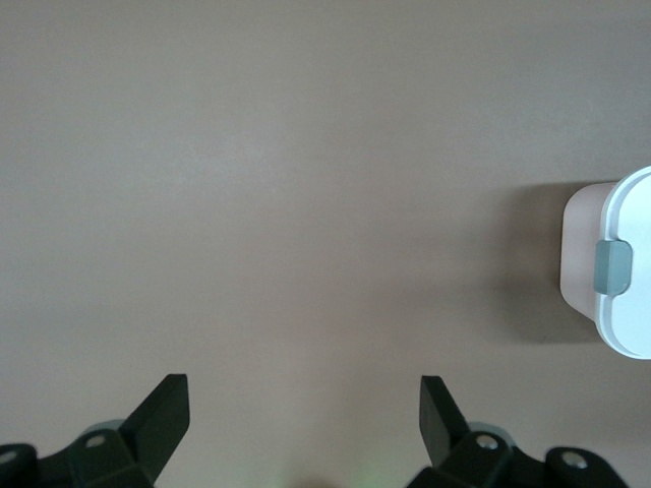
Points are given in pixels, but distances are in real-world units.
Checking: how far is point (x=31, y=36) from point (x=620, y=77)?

883 mm.

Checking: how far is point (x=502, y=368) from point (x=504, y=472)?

623 mm.

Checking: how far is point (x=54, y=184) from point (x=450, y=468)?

720 mm.

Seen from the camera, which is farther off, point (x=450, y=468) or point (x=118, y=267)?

Point (x=118, y=267).

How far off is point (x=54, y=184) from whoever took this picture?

620 mm.

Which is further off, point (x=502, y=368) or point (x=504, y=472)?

Point (x=502, y=368).

